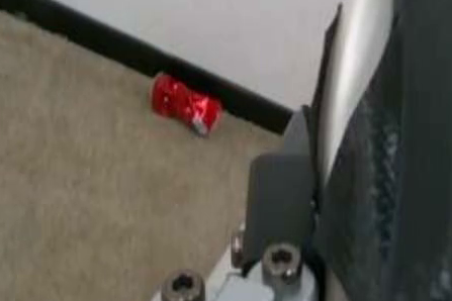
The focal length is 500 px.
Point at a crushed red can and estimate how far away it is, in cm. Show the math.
Position in the image: (186, 103)
Opposite edges: (151, 88), (217, 120)
Span in the image = sqrt((217 - 151)^2 + (120 - 88)^2) = 73 px
Real span: about 13.2 cm
Depth = focal length * real span / span in the image = 500 * 13.2 / 73 = 90.4 cm
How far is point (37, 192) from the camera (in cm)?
75.3
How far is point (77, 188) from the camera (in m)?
0.786
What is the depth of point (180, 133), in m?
0.951
